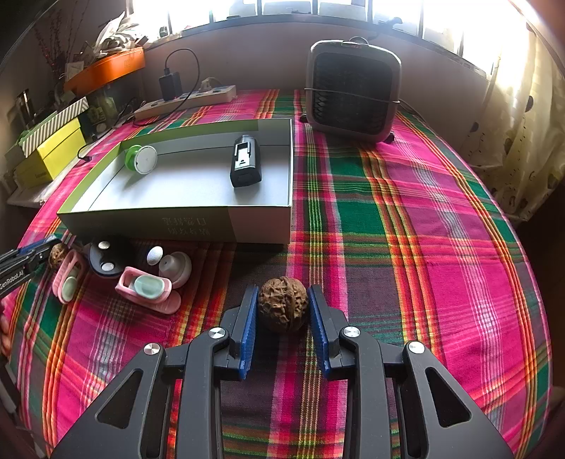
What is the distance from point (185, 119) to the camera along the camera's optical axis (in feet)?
1.102

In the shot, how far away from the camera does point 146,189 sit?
20.0 cm

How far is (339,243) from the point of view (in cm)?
15.3

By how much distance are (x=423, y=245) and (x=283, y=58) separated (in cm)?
54.4

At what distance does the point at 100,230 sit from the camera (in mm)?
148

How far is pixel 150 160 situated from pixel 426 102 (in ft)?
2.153

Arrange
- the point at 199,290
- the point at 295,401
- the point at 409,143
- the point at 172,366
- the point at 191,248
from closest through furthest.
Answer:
the point at 172,366
the point at 295,401
the point at 199,290
the point at 191,248
the point at 409,143

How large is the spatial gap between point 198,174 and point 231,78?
0.452 m

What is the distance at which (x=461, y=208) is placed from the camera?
0.179 m

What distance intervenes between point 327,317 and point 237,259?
79mm

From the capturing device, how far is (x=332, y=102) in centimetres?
22.4

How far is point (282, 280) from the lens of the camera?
115mm

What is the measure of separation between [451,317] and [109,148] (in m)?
0.550

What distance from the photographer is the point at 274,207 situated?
0.407ft

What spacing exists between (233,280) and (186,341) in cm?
5.0

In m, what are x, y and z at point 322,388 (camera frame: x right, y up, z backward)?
(0.022, -0.081, -0.093)

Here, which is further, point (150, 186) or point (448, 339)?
point (150, 186)

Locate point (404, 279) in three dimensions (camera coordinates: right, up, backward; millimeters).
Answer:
(87, -30, -133)

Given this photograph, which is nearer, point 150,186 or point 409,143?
point 150,186

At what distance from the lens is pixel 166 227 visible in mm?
140

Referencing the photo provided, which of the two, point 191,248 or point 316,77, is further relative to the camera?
point 316,77

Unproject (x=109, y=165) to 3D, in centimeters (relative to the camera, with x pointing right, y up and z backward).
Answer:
(-22.7, 9.5, -21.1)

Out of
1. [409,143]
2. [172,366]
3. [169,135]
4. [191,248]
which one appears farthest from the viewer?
[409,143]
